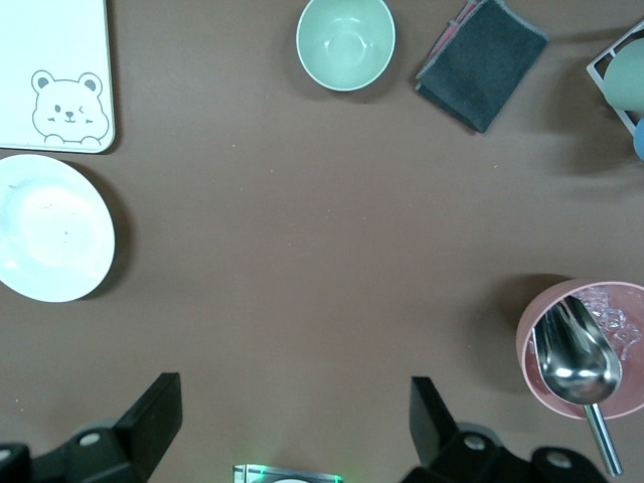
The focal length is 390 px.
The steel scoop near (584, 352) — depth (millimetres)? 526 mm
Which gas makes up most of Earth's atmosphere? Nitrogen makes up most of it, about 78%.
What is the distance between the camera and the spot at (139, 455) (millimetres)? 116 mm
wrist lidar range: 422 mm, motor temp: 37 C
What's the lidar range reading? 422 mm
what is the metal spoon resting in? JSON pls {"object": "metal spoon", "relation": "in", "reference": "pink cup"}
How far is the spot at (328, 63) from me, looking through this camera (millimetres)? 516 mm
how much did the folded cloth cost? Can't tell the cloth's price from a photo.
Length of the straight line joining the spot at (139, 455) and the steel scoop near (584, 352) (millimetres)? 586 mm
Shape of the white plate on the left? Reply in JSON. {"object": "white plate", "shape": "round"}
